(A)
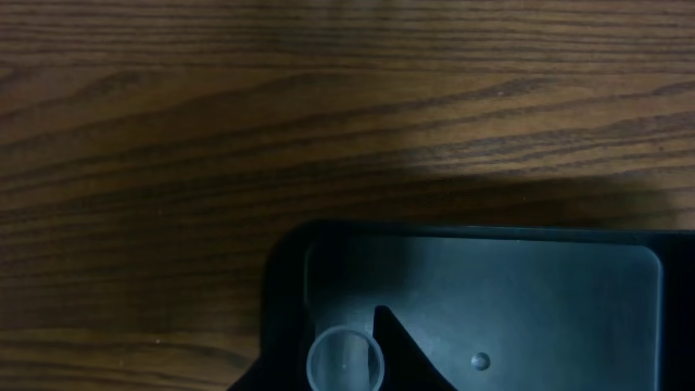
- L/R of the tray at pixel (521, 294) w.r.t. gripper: Right
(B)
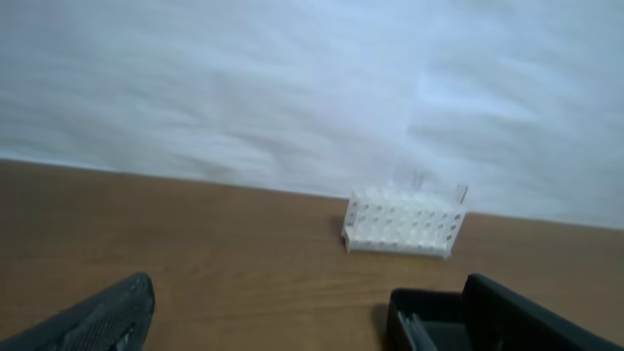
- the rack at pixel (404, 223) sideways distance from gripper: 14.4 centimeters to the right
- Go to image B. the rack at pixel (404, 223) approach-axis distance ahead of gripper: 34.1 centimeters
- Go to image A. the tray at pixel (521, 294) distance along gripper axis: 5.7 centimeters
